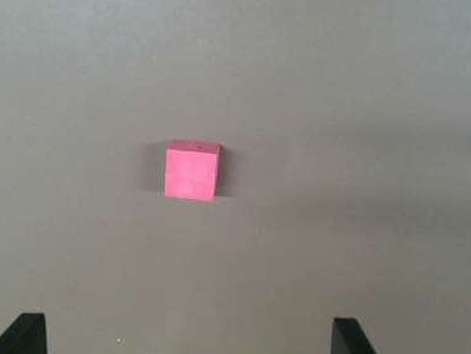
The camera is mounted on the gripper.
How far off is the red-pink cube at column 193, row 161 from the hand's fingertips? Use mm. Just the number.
418

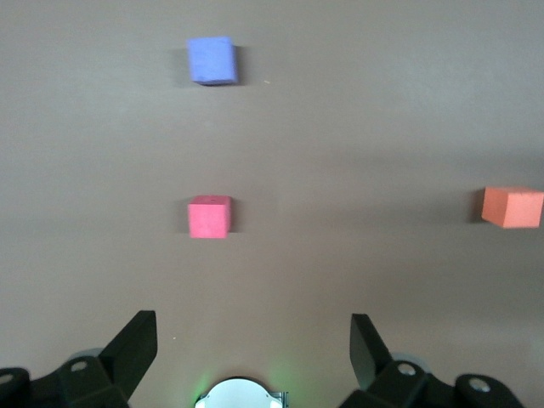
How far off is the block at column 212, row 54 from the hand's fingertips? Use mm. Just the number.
433

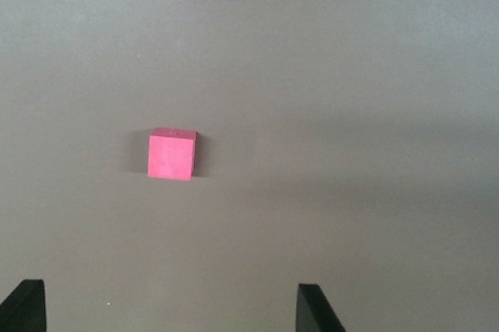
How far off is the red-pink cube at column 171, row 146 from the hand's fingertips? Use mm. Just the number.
423

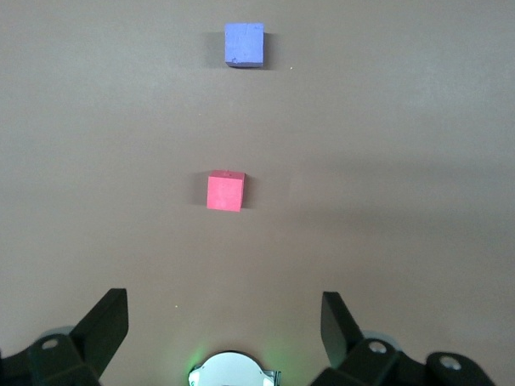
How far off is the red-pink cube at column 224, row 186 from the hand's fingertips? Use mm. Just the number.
418

